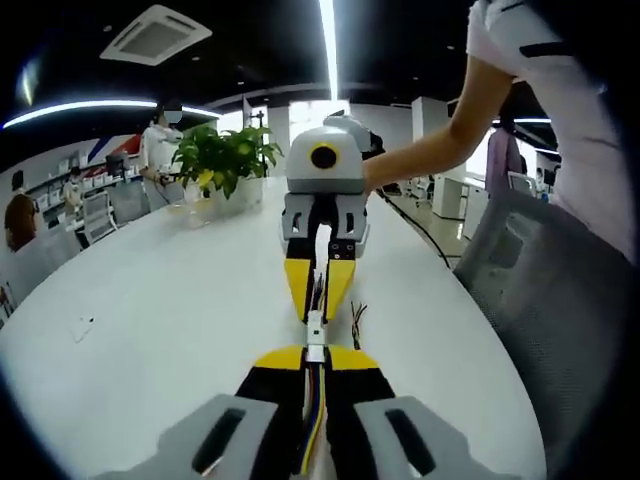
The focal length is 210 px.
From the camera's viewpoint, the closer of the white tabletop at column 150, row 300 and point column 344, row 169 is point column 344, row 169.
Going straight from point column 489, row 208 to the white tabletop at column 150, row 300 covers fifty-seven centimetres.
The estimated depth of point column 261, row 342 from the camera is twenty centimetres.
